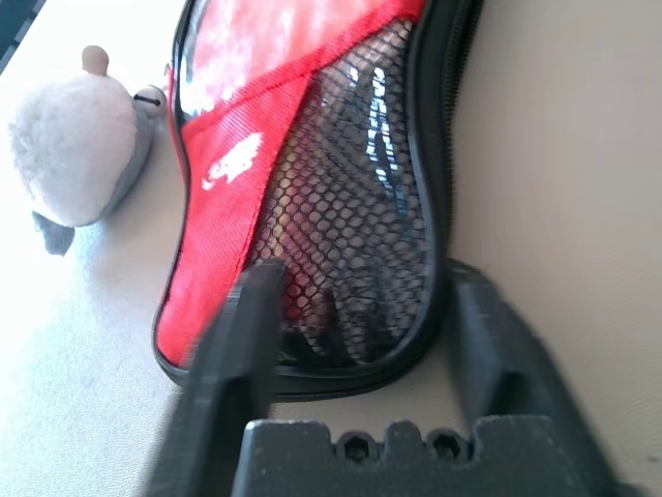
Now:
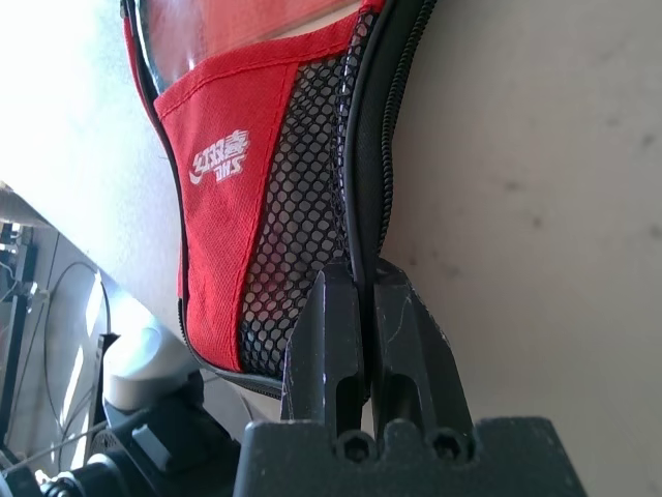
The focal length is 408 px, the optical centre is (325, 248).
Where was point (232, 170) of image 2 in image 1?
moved
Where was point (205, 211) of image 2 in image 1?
moved
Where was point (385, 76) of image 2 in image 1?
moved
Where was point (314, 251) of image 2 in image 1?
moved
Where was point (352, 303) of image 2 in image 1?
on the gripper
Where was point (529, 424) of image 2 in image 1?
on the gripper
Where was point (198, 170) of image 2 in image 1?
moved
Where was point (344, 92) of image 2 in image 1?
moved
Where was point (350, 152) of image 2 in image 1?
moved
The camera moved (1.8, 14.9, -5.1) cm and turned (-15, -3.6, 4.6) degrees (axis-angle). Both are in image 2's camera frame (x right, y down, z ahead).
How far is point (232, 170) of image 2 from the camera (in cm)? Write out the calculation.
Match in image 1: it moved, so can't triangulate
Depth ≈ 14.5 cm
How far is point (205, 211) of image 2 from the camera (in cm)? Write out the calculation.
Match in image 1: it moved, so can't triangulate
Depth ≈ 15.3 cm
